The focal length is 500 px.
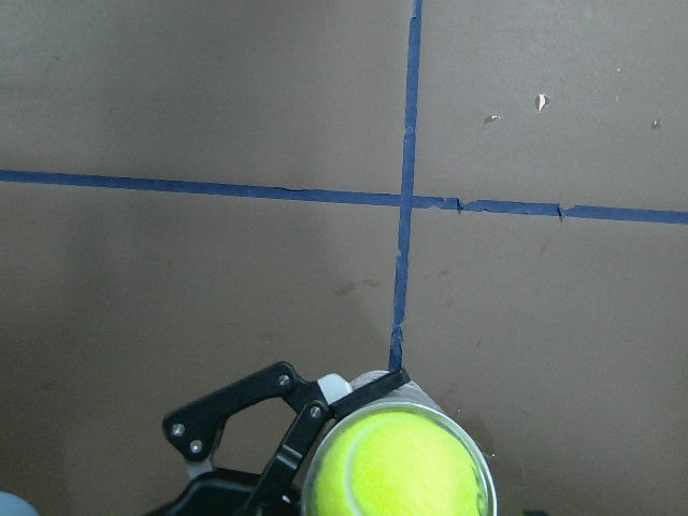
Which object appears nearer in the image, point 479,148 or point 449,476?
point 449,476

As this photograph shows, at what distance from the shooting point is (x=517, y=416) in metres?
0.397

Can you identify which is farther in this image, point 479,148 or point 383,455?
point 479,148

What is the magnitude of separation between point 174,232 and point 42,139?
150 millimetres

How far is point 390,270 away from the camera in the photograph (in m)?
0.413

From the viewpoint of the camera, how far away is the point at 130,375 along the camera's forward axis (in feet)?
1.376

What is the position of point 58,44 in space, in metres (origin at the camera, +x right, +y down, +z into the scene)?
(-0.261, -0.193, 0.450)

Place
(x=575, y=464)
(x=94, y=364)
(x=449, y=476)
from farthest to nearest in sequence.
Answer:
(x=94, y=364) → (x=575, y=464) → (x=449, y=476)

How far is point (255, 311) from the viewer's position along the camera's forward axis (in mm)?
417

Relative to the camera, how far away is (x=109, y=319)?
42.5cm

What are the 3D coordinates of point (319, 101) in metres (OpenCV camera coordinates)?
(-0.022, -0.134, 0.430)

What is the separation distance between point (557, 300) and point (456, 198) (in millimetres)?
116

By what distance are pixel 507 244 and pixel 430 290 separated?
0.074m

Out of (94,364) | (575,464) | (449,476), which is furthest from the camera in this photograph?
(94,364)

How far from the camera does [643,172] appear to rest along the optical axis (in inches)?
16.01

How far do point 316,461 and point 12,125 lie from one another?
1.415 feet

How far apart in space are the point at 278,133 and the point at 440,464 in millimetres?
331

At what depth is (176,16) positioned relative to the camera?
445 mm

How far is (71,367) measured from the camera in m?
0.423

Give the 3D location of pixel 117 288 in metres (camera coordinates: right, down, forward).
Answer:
(-0.195, 0.028, 0.427)

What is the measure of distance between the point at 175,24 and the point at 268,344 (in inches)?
11.67

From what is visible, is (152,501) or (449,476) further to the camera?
(152,501)

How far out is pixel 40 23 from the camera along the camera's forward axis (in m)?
0.453
